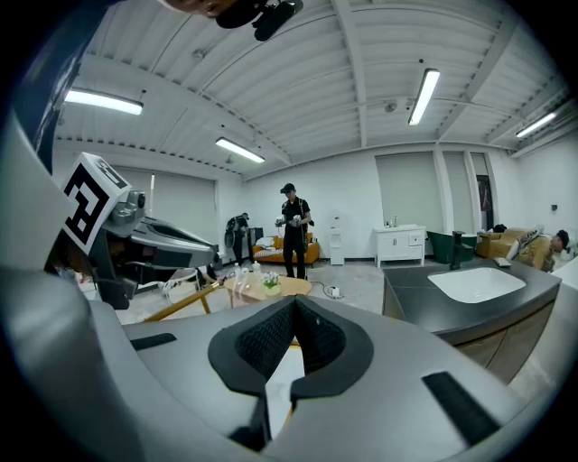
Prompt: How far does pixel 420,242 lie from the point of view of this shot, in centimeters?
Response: 210.3 cm

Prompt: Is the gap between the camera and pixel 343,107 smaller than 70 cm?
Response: No

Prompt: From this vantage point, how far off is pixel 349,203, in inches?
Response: 120.4 in

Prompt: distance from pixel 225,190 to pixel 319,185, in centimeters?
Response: 273.5 cm

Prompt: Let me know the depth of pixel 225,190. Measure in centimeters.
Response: 375.6 cm

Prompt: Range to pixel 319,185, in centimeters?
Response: 333.0 cm

